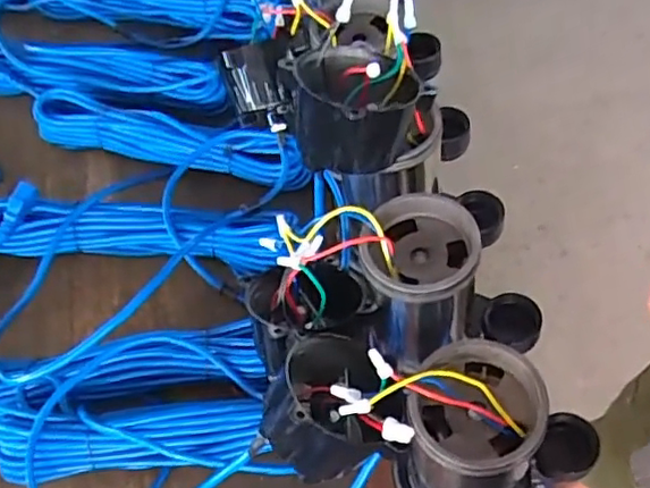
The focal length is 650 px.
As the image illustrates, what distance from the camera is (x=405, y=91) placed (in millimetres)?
533

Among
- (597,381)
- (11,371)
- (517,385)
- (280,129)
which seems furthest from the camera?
(597,381)

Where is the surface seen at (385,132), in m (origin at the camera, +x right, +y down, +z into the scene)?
(0.045, -0.079, 0.491)

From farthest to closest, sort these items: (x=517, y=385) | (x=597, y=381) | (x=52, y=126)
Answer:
(x=597, y=381)
(x=52, y=126)
(x=517, y=385)

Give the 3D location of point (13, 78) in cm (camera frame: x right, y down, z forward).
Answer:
(-39.1, -20.1, 88.2)

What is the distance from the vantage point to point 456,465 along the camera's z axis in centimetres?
39.5

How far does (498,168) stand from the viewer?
74.25 inches

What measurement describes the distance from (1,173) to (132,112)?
0.592 ft

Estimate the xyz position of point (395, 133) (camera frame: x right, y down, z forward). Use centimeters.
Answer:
(5.3, -7.9, 49.7)

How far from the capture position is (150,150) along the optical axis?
0.81 meters

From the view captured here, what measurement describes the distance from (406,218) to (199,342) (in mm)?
237

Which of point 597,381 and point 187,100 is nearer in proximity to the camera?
point 187,100

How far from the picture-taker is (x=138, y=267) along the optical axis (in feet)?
2.44

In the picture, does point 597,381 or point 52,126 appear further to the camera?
point 597,381

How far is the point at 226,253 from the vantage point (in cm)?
69.2

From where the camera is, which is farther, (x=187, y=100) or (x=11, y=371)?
(x=187, y=100)

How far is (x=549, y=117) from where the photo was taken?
2.00 m

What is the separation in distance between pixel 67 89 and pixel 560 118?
5.041 ft

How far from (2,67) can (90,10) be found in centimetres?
15.7

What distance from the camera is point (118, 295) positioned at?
2.387 ft

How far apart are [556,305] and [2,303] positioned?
122.9 centimetres

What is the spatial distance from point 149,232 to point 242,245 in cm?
11.3

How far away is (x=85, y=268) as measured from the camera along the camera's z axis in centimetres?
74.5
